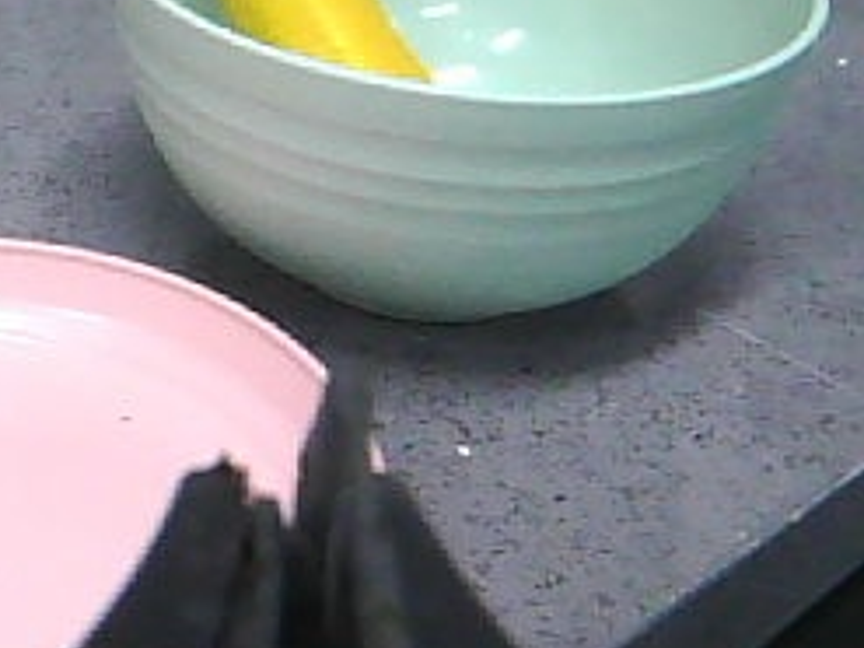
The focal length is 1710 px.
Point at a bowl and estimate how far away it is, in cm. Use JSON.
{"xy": [613, 26], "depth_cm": 54.4}
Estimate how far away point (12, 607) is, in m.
0.363
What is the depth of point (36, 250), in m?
0.443
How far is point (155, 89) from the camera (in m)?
0.439
